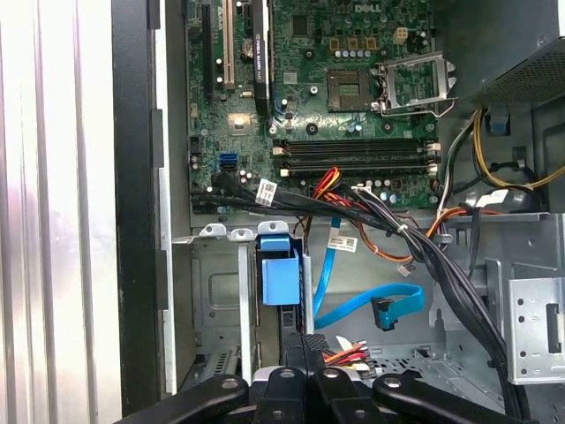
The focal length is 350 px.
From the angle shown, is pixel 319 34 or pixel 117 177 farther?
pixel 319 34

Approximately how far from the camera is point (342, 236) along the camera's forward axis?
303mm

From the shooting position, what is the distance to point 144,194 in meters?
0.183

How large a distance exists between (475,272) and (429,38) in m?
0.235

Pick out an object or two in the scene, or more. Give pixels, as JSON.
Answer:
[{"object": "blue flat disk wire", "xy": [408, 306]}]

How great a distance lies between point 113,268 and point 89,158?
115mm

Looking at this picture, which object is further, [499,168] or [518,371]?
[499,168]

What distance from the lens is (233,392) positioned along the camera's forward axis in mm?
101

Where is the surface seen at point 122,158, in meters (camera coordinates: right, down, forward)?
(-0.083, -0.030, 0.183)

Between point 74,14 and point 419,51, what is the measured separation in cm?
35.6

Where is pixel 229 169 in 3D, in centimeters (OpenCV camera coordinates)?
(-4.9, -4.5, 33.6)

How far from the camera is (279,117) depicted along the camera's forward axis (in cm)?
34.5

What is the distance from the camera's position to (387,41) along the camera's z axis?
0.350 meters

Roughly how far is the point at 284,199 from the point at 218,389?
180 millimetres

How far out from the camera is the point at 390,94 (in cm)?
34.2

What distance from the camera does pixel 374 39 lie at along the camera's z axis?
13.50 inches

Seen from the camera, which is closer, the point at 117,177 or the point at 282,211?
the point at 117,177

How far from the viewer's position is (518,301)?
0.659 feet
